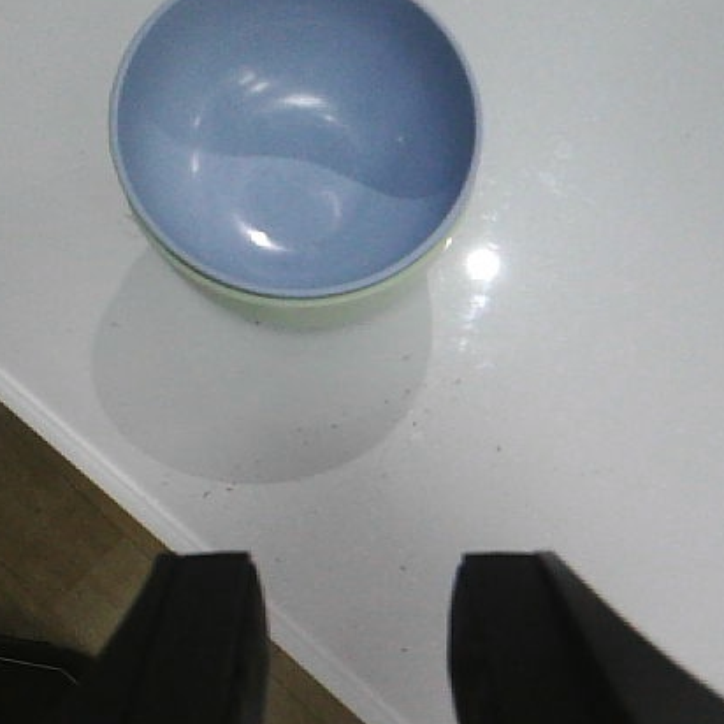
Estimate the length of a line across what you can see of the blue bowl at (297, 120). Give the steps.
Physical size ≈ 13.1 cm
Opposite edges: (111, 141), (477, 141)
Apparent size = 477 - 111 = 366 px
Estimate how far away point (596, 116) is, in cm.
40.8
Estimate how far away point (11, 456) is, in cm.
115.6
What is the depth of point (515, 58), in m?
0.422
